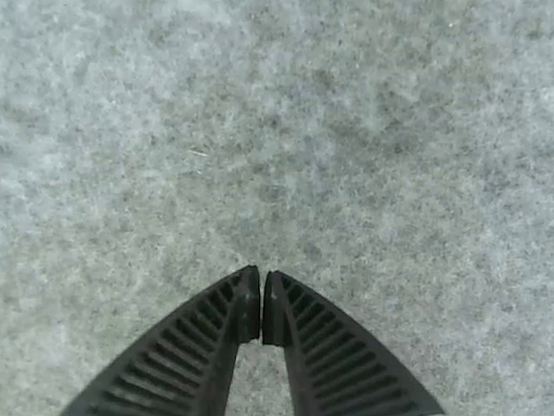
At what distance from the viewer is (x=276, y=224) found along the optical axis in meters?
0.143

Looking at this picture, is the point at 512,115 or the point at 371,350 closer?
the point at 371,350

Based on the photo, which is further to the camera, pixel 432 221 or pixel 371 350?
pixel 432 221

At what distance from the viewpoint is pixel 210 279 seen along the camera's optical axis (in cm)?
14.3

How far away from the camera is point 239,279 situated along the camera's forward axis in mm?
123

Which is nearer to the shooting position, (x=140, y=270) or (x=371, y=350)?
(x=371, y=350)

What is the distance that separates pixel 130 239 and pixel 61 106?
0.042 metres

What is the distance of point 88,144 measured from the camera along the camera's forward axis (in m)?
0.139

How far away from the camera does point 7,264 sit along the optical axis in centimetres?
14.1

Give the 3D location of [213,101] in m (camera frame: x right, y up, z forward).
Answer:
(-0.019, 0.031, 0.139)

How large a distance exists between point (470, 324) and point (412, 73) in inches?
3.11

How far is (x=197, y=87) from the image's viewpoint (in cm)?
13.8

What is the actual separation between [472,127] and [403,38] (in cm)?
3.4

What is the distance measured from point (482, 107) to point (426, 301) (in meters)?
0.061

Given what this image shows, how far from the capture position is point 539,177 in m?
0.145

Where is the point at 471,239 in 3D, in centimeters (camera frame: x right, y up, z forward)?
(5.9, -1.0, 14.5)

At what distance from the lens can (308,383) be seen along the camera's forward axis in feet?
0.296

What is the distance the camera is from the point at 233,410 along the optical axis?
0.146 m

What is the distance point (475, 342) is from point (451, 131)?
0.216 feet

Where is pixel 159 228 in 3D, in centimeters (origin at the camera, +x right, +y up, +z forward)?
(-3.5, -0.6, 14.1)

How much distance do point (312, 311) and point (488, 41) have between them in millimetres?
96
